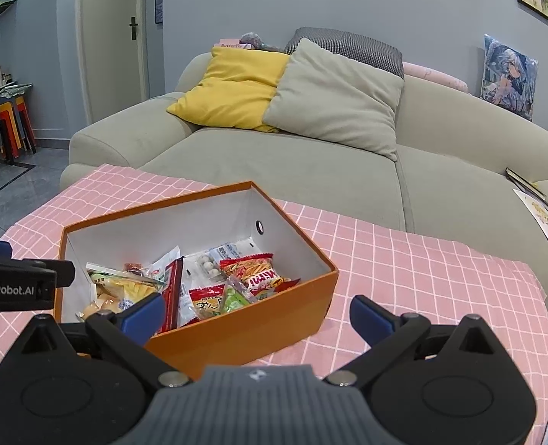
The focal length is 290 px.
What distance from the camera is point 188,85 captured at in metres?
1.174

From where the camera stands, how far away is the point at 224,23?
3.912 ft

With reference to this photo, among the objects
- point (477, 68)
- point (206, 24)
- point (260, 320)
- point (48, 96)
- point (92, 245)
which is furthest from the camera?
point (48, 96)

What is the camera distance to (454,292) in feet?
1.375

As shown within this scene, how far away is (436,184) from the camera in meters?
0.744

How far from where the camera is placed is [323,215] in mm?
591

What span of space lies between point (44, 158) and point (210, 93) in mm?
1828

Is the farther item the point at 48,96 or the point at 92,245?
the point at 48,96

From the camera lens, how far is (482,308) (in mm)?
386

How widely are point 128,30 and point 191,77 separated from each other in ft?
5.785

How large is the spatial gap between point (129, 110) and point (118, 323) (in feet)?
3.561

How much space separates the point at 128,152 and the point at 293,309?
2.337ft

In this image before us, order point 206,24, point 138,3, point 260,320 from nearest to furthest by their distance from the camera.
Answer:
1. point 260,320
2. point 206,24
3. point 138,3

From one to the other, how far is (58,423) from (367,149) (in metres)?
0.937

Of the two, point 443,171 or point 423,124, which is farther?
point 423,124

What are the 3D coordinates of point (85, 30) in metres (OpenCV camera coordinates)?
(-1.499, -1.586, 1.556)

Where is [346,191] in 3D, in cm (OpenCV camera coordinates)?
(17.4, -7.4, 67.3)

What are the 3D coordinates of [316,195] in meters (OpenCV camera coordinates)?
(0.096, -0.062, 0.651)

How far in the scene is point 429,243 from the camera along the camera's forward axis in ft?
1.757

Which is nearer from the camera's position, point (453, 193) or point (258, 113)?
point (453, 193)

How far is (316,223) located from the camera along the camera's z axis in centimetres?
56.1

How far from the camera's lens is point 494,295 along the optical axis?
40.9cm

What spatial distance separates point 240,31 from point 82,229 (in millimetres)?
1308
